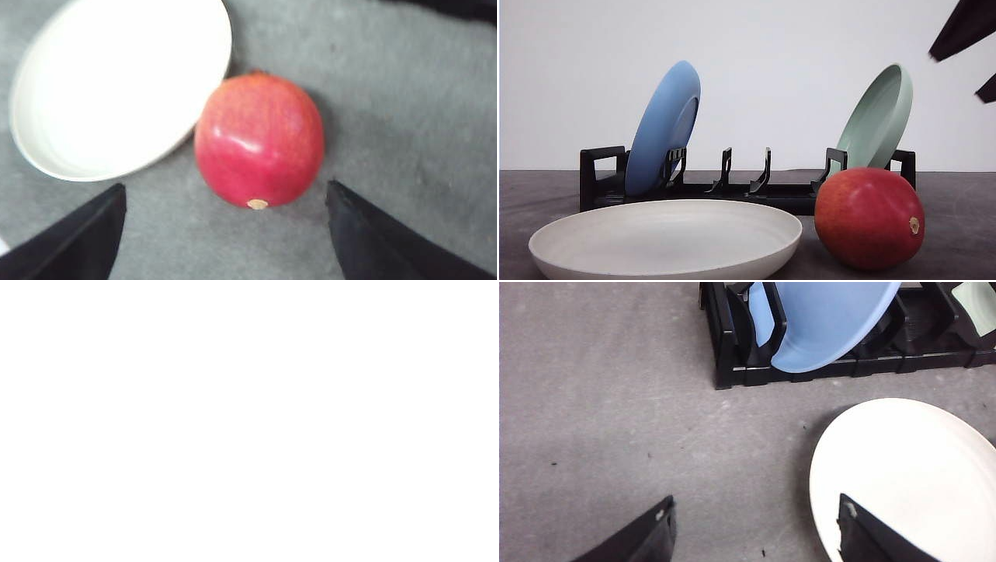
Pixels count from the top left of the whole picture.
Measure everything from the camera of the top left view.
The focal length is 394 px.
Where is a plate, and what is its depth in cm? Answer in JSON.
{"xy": [117, 71], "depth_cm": 35.6}
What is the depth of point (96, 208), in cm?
10.5
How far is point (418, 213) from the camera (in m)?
0.23
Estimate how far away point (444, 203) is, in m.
0.23
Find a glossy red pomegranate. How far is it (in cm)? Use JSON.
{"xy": [260, 140], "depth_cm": 20.5}
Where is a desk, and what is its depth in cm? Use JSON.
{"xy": [392, 93], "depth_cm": 26.3}
